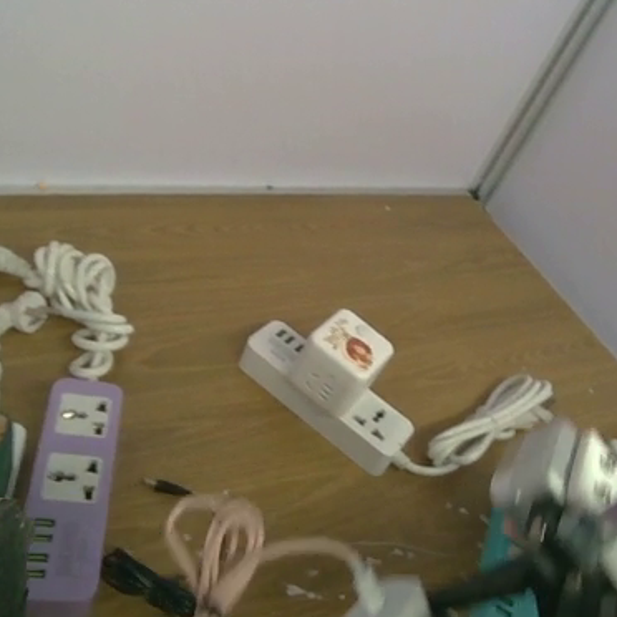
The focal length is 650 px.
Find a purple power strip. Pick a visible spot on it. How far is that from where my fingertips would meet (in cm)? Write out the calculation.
Where the fingertips would meet: at (334, 535), depth ≈ 9.5 cm
Purple power strip: at (68, 501), depth ≈ 40.6 cm
Ahead = object depth − fingertip depth = 40.6 − 9.5 = 31.1 cm
Right of the fingertips ≈ -16.4 cm
Down from the fingertips ≈ 9.1 cm
Distance = √(ahead² + right² + down²) = √(31.1² + (-16.4)² + 9.1²) = 36.3 cm
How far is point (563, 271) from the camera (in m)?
0.922
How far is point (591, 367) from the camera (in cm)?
76.7
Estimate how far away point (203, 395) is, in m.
0.539
